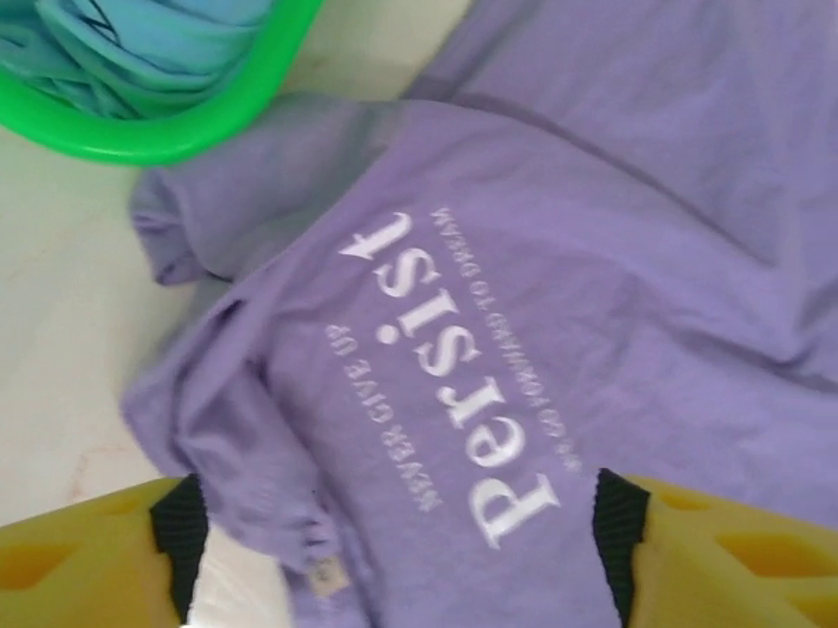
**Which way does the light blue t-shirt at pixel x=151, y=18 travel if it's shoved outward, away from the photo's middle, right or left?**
left

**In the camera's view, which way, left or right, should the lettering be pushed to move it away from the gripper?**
right

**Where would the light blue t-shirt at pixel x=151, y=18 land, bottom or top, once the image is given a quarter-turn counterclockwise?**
bottom

